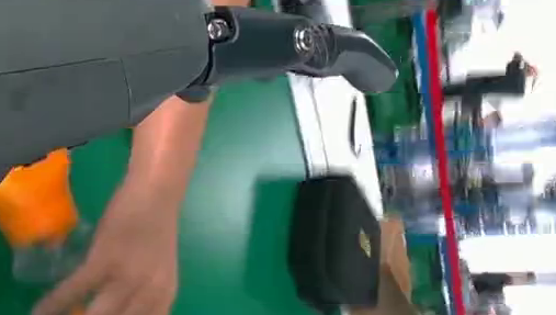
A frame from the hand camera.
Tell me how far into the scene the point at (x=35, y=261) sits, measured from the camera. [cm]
It's about 32.3 centimeters away.
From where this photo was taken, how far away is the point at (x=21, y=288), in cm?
33.9 centimeters or so.
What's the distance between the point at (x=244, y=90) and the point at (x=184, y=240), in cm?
I get 27.7 centimeters.
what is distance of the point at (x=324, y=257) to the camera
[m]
Estimated at 0.729 meters.
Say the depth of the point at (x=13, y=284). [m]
I'd say 0.333 meters.
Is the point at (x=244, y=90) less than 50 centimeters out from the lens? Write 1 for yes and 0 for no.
0
